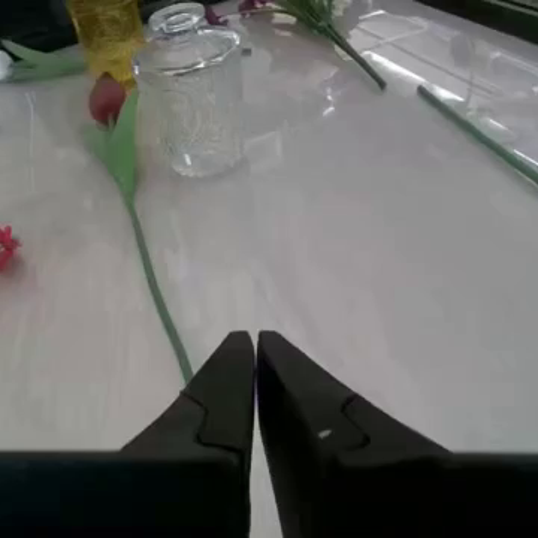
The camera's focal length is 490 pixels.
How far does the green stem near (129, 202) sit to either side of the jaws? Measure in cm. 6.2 cm left
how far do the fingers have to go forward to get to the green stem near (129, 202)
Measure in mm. approximately 213 mm
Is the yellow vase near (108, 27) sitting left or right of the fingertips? left
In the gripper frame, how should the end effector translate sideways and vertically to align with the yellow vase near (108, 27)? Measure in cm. 10.4 cm left, 11.0 cm up
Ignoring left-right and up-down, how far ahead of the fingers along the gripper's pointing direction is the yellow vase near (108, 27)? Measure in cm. approximately 39.5 cm
